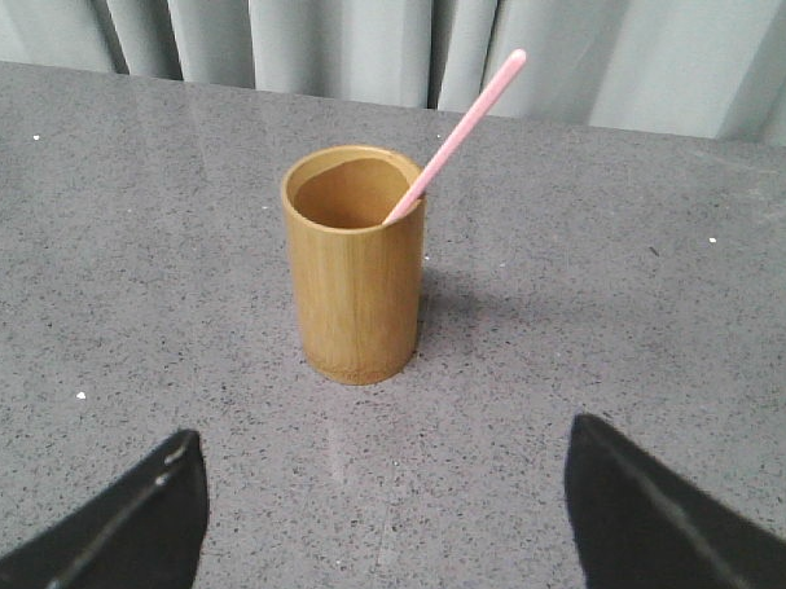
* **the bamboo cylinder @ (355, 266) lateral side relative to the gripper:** left
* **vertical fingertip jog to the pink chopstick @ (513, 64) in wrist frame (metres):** up by 0.067
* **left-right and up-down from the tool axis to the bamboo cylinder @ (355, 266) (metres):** left by 0.018, down by 0.031
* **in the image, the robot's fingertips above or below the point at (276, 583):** above
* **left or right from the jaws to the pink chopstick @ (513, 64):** right
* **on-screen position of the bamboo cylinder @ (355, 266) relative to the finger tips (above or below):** above
